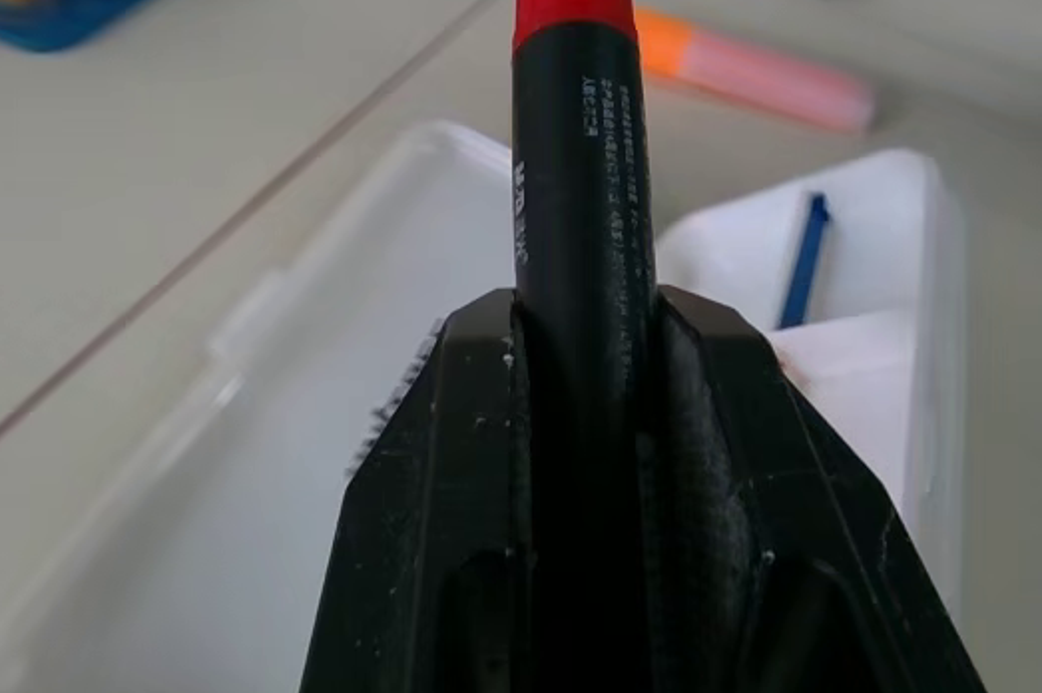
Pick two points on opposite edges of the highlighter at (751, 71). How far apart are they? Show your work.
Real size ≈ 2.6 cm
Edges: (741, 104), (760, 46)
Apparent size = √((760 − 741)² + (104 − 46)²) = 61 px
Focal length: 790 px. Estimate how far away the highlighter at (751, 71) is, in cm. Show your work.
Depth = focal length × real size / apparent size = 790 × 2.6 / 61 = 33.7 cm
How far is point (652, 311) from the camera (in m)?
0.09
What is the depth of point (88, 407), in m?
0.20
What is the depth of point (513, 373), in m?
0.07
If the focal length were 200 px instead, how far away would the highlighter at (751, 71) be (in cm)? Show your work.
Depth = focal length × real size / apparent size = 200 × 2.6 / 61 = 8.5 cm
